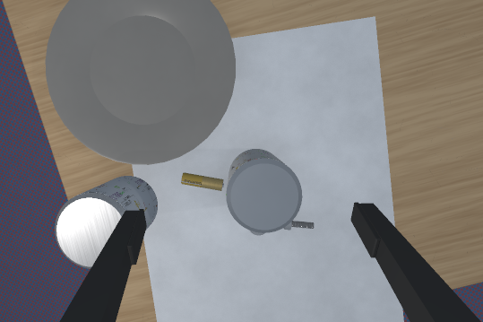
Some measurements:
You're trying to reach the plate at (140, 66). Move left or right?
left
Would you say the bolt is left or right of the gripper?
right
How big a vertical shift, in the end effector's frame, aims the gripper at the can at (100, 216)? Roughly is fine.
down: 11 centimetres
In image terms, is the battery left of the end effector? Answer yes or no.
yes
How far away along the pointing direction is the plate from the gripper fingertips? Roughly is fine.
roughly 29 centimetres
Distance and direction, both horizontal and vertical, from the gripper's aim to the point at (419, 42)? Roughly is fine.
right: 22 centimetres and up: 2 centimetres
